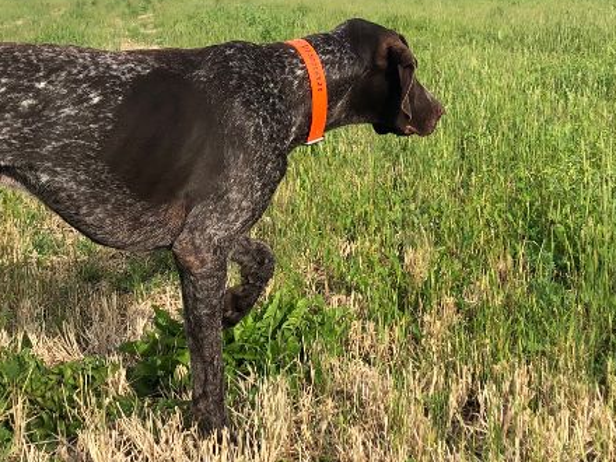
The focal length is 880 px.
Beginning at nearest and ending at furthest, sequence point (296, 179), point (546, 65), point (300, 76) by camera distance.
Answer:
point (300, 76) → point (296, 179) → point (546, 65)

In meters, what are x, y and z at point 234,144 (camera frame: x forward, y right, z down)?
(3.81, -0.32, -0.38)

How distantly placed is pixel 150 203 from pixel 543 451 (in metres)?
1.80

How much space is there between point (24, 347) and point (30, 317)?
25.2 inches

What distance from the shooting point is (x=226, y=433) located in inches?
136

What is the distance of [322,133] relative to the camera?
417 cm

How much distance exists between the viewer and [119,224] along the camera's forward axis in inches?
149

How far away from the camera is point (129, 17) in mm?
30840

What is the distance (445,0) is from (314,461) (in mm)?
30725

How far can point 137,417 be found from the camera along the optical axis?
358 centimetres

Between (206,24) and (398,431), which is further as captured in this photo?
(206,24)

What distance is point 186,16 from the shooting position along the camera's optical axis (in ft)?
86.7

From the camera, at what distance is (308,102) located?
13.5ft

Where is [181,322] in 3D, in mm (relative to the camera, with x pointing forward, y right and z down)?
(4485, -642, 451)

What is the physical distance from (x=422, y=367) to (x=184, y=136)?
144 centimetres

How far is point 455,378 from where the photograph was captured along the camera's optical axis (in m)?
3.88

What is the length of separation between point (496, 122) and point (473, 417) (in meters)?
4.37

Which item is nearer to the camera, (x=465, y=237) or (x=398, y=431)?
(x=398, y=431)

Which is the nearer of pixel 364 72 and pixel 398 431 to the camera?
pixel 398 431

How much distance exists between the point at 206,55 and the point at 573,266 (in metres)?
2.32

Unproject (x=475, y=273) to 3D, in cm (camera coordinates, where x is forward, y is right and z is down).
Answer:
(488, 89, 21)

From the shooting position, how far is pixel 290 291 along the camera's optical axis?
437 cm

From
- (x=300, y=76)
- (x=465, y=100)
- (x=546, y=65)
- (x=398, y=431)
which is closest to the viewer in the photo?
(x=398, y=431)
